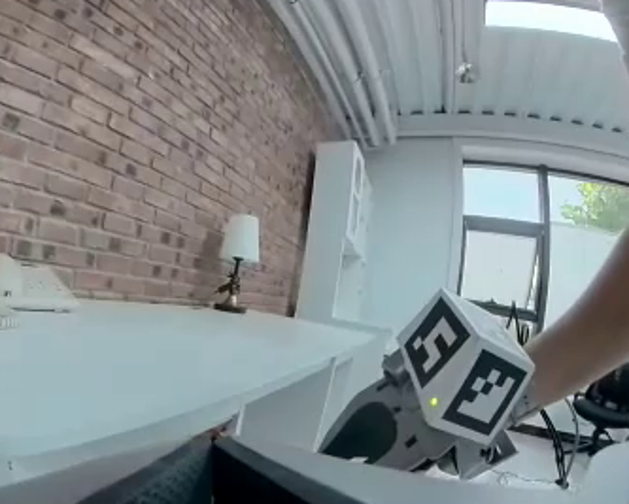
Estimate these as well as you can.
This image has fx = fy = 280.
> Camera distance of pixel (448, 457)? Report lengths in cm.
18.5
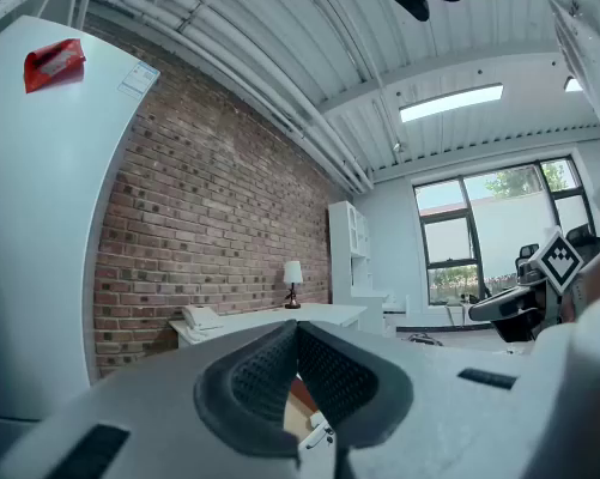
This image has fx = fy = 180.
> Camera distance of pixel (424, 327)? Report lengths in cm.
242.7
